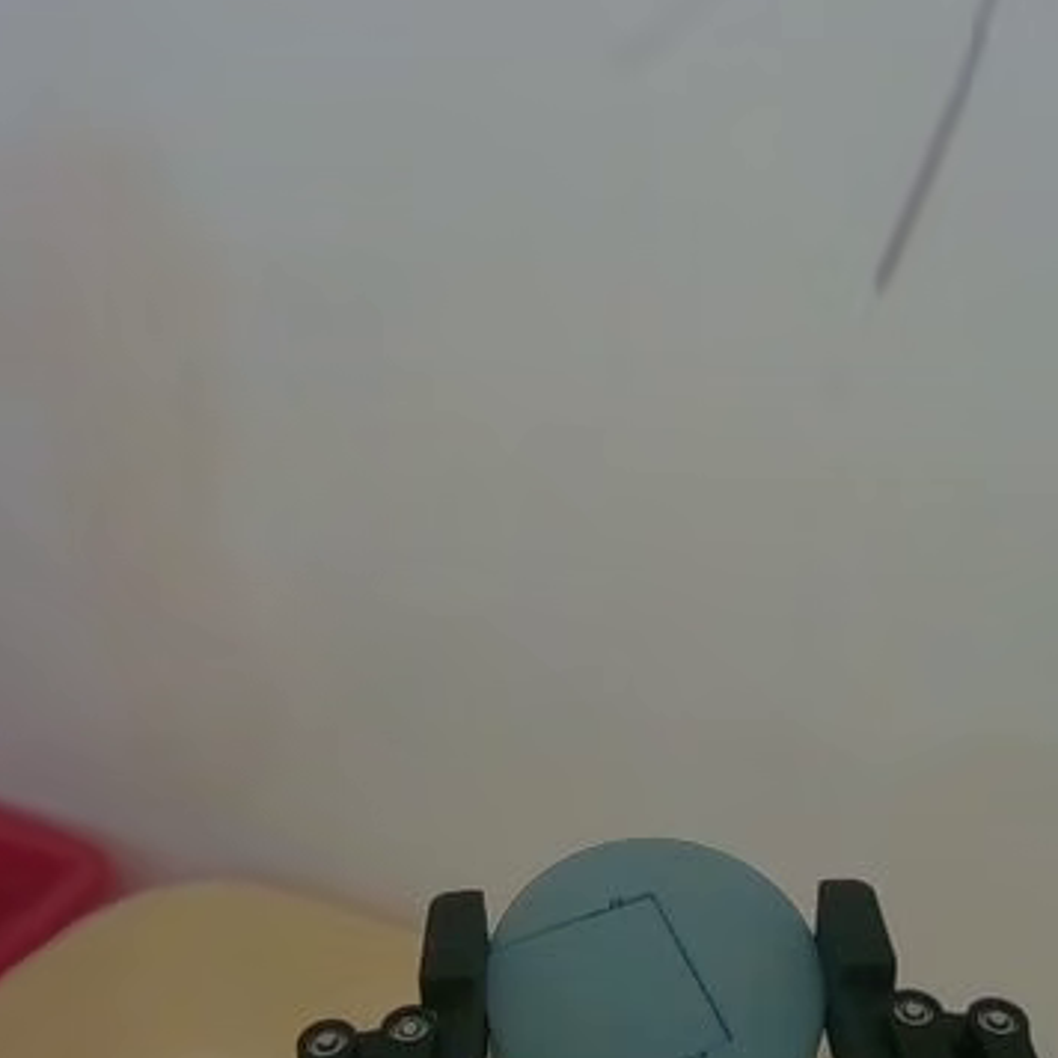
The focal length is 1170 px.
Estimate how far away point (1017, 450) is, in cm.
27.7
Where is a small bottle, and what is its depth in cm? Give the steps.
Position in the image: (652, 1008)
Edges: (488, 1010), (824, 1001)
Apparent size = sqrt((824 - 488)^2 + (1010 - 1001)^2) = 336 px
Real size: about 4.6 cm
Depth = focal length * real size / apparent size = 1170 * 4.6 / 336 = 16.0 cm
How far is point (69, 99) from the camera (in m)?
0.314
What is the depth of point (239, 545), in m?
0.363
